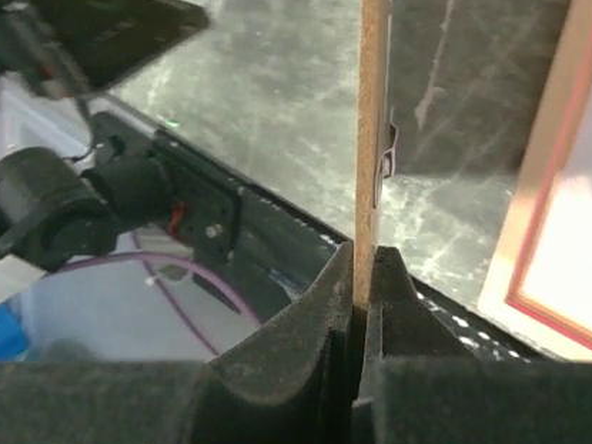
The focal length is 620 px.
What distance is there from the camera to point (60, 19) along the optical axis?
320 mm

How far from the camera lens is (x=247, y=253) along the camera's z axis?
1.794 ft

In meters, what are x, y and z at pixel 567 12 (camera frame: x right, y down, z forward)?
(0.141, -0.109, 0.298)

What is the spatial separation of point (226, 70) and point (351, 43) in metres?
0.130

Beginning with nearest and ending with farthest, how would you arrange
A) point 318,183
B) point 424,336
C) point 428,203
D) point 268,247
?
point 424,336 → point 428,203 → point 318,183 → point 268,247

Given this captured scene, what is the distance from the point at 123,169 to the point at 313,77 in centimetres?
20.3

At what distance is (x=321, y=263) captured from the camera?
19.24 inches

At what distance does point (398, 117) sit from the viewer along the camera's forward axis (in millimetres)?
395

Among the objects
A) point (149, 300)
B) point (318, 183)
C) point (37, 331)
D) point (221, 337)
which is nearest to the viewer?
point (318, 183)

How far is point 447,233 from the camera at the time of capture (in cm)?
39.7

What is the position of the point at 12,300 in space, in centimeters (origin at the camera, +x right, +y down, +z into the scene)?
(-38.7, 10.6, 93.8)

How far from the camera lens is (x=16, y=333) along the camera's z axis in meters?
0.949

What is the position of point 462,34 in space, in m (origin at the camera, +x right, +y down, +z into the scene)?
(0.097, -0.109, 0.344)

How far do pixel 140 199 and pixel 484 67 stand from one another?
0.323m

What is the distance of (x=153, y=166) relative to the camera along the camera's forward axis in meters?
0.569

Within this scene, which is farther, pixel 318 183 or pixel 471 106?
pixel 318 183

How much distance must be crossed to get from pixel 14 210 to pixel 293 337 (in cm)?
44.1

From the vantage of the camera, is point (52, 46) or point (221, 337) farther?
point (221, 337)

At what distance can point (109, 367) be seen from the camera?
3.6cm

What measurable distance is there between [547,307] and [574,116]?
121 mm

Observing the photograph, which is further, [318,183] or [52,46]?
[318,183]

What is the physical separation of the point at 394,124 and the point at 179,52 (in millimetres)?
219

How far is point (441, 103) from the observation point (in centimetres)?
36.9
